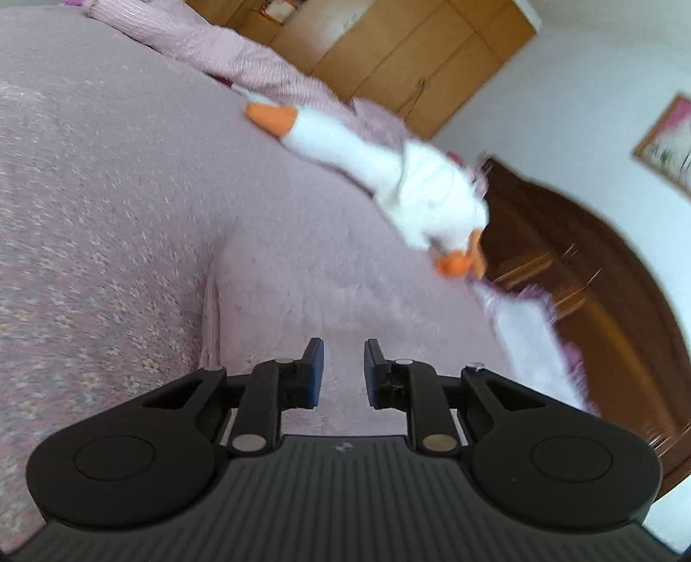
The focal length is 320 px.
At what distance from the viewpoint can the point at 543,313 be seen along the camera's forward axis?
3.544 ft

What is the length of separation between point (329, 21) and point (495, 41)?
1.534 meters

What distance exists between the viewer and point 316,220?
1.779 ft

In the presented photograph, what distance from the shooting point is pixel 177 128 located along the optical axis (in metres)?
0.419

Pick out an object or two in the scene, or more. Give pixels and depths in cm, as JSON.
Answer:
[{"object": "bed", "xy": [95, 208], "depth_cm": 21.6}, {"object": "pale pink garment", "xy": [328, 298], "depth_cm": 38.5}, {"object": "white plush goose", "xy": [389, 173], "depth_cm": 86.8}]

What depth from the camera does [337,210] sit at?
0.649 m

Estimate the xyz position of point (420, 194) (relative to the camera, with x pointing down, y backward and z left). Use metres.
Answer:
(-0.225, -0.893, -0.215)

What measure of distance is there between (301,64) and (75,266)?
8.882 ft

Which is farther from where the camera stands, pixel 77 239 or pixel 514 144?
pixel 514 144

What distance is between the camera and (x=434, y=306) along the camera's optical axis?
26.04 inches

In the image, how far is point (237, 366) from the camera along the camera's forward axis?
22.6 cm

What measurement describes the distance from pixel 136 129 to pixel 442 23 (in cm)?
286.9

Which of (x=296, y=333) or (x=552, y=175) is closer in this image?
(x=296, y=333)

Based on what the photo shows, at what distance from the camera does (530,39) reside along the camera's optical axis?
2155 millimetres

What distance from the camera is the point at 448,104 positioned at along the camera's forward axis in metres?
2.626

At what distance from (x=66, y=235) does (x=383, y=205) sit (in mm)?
819

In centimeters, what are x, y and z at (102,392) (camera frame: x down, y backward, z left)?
(6.9, -13.9, 14.0)

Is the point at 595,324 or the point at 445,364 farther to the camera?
the point at 595,324
